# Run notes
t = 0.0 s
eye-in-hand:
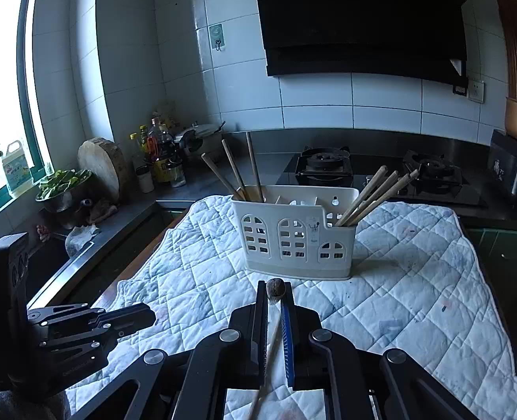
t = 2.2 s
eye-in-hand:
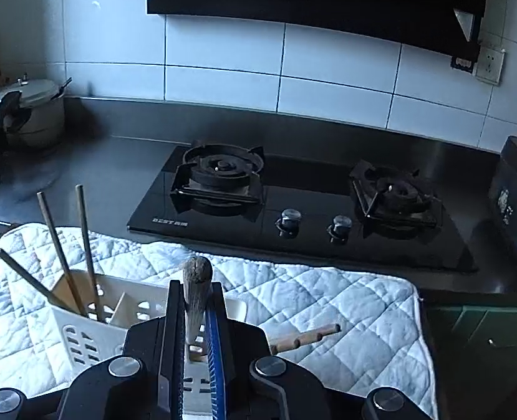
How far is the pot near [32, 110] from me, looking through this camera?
Somewhere near 0.877 meters.

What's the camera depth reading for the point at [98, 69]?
Close to 1.026 meters.

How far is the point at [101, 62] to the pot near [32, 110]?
Around 0.264 meters.

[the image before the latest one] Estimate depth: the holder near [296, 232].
The holder near [296, 232] sits about 0.363 meters away.

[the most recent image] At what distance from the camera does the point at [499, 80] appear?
That's 0.953 meters.

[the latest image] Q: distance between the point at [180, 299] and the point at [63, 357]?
About 0.417 meters.

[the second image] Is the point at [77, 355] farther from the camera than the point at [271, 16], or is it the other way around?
My answer is the point at [271, 16].

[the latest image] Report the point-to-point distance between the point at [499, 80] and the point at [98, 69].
Best guess: 1.221 meters.

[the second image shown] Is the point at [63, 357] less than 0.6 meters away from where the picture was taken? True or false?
True.

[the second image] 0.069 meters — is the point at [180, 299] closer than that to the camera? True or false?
False.

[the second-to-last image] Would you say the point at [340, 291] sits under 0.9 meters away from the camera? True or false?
True.

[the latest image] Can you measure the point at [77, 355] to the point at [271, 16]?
approx 0.855 meters

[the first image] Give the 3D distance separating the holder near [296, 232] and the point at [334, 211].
I get 0.078 meters.

